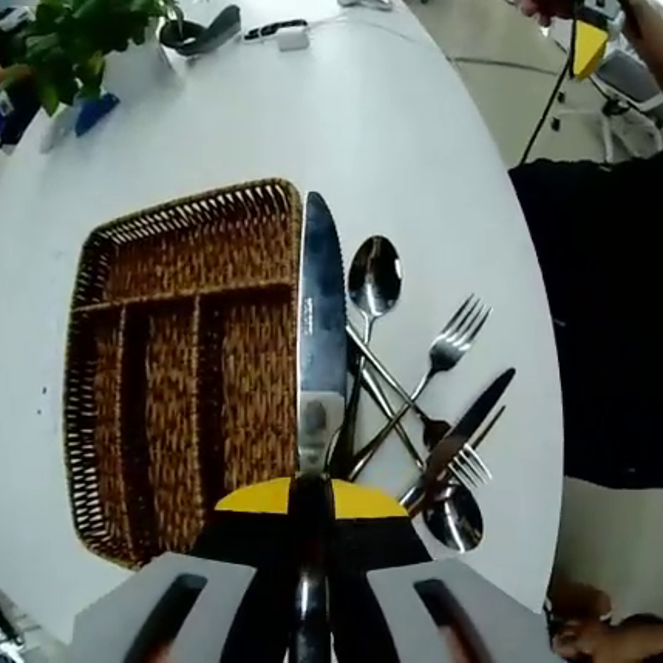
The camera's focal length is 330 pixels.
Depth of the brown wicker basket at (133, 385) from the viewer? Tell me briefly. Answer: 10.6 inches from the camera.
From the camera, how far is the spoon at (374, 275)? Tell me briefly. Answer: Roughly 10.2 inches from the viewpoint.
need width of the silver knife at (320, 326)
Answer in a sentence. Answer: I'd estimate 0.6 inches.
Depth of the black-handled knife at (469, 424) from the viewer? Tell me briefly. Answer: About 8.8 inches from the camera.
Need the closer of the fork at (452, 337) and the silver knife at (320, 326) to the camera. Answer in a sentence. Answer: It looks like the silver knife is nearer.
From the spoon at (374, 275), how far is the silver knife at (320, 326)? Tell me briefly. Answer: Estimated: 6.3 inches.
